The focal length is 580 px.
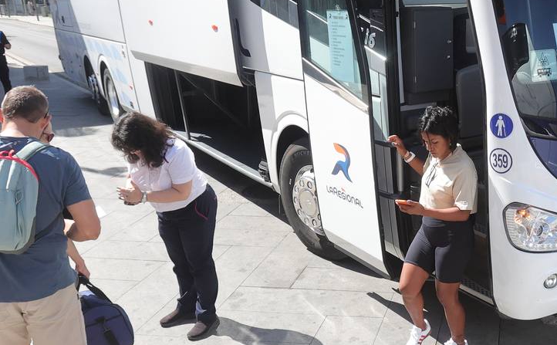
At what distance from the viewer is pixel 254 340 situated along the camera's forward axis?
4274 mm

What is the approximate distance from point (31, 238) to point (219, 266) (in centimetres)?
276

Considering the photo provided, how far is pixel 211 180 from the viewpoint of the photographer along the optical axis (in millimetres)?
7917

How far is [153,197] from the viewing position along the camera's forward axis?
150 inches

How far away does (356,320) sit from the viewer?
172 inches

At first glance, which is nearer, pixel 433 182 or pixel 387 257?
pixel 433 182

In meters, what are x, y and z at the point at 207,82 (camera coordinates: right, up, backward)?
(-0.97, 1.28, -8.13)

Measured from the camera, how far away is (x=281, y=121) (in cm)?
519

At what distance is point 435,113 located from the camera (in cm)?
325

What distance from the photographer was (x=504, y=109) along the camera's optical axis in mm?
3061

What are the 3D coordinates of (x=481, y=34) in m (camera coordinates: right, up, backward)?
(1.13, 0.77, -3.05)

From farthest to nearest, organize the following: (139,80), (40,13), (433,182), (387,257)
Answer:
(40,13) > (139,80) > (387,257) > (433,182)

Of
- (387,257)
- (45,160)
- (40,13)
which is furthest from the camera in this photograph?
(40,13)

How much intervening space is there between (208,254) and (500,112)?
7.46ft

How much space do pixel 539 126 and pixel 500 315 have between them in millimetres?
1794

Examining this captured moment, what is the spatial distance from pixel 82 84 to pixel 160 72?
5.72 m

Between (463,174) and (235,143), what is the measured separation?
15.3ft

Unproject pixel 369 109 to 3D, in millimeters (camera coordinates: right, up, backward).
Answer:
(623, 434, -3850)

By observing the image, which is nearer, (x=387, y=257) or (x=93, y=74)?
(x=387, y=257)

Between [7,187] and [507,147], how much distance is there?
2510mm

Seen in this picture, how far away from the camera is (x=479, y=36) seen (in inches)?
120

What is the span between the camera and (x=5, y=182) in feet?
8.95
